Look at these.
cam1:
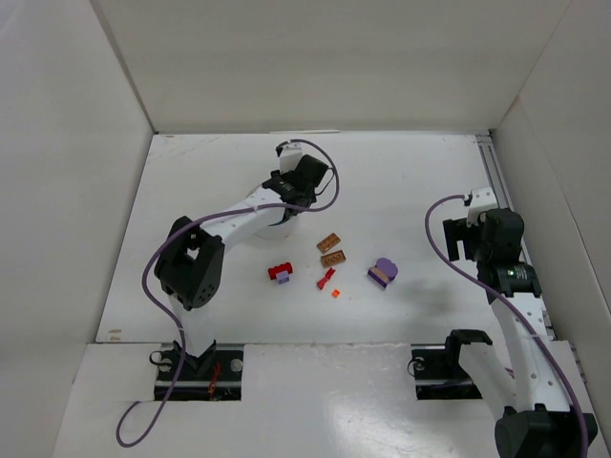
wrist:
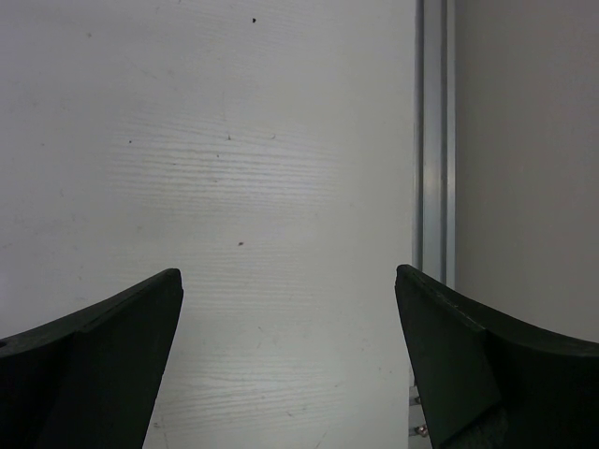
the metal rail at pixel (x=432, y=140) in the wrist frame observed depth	380 mm.
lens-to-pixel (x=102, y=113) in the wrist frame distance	270 mm.
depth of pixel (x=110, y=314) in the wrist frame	95 mm.
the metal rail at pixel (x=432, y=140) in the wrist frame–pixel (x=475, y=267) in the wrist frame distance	139 mm.
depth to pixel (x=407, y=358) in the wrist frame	347 mm.
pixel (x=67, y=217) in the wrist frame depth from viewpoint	260 mm.
